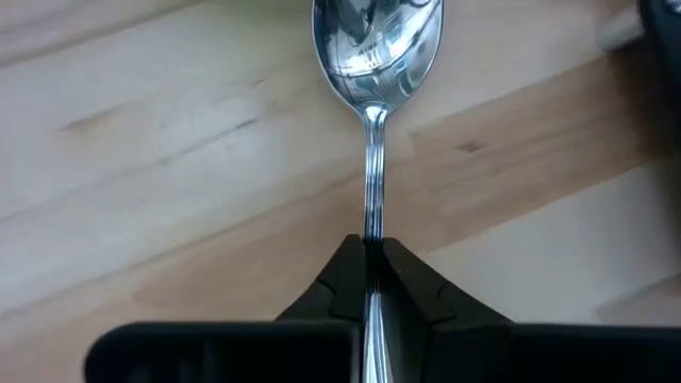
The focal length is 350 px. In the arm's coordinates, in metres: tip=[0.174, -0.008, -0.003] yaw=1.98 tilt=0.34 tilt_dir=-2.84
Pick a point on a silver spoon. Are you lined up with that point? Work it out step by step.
Silver spoon: at (371, 43)
Spot straight below the gripper: (368, 244)
Gap right in the picture ≈ -0.001 m
Gap up in the picture ≈ 0.065 m
Picture right, in the arm's axes = (cos(yaw), sin(yaw)) = (cos(1.98), sin(1.98)) = (-0.398, 0.917)
Picture up, in the arm's axes = (-sin(yaw), cos(yaw)) = (-0.917, -0.398)
Move = gap right × picture right + gap up × picture up = -0.001 × (-0.398, 0.917) + 0.065 × (-0.917, -0.398) = (-0.059, -0.027) m
Goal = tip + move = (0.174, -0.008) + (-0.059, -0.027) = (0.115, -0.035) m
Length of the move = √((-0.059)² + (-0.027)²) = 0.065 m
Lined up (within 0.02 m)? 0.065 ≥ 0.02, so no
